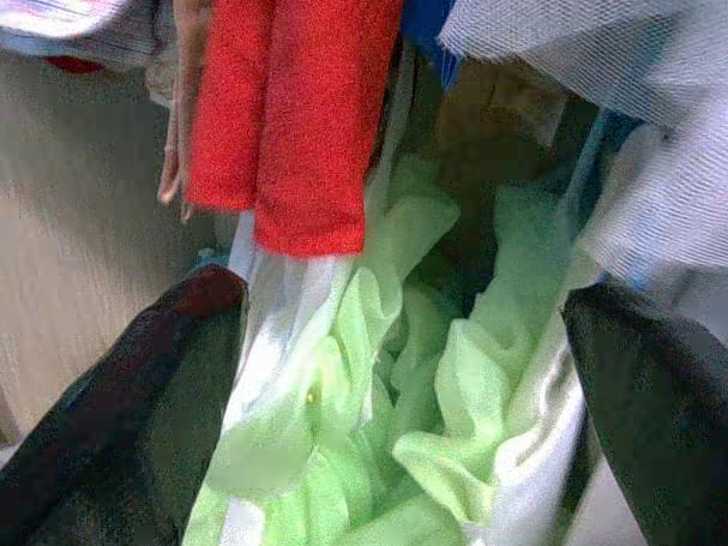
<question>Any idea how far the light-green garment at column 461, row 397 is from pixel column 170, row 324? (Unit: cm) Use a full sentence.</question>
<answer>In the real scene, the light-green garment at column 461, row 397 and pixel column 170, row 324 are separated by 17.8 centimeters, point to point.</answer>
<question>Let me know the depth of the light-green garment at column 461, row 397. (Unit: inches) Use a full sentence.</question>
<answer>The distance from the camera to the light-green garment at column 461, row 397 is 8.9 inches.</answer>
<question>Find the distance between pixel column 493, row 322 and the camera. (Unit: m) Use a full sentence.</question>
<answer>From where the picture was taken, pixel column 493, row 322 is about 0.245 meters away.</answer>
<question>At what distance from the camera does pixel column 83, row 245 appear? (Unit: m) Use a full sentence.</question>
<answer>The distance from the camera to pixel column 83, row 245 is 0.543 meters.</answer>
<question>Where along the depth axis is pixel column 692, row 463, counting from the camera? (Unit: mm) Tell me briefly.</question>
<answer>Pixel column 692, row 463 sits 63 millimeters from the camera.</answer>
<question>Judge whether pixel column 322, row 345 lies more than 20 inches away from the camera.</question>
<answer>No</answer>
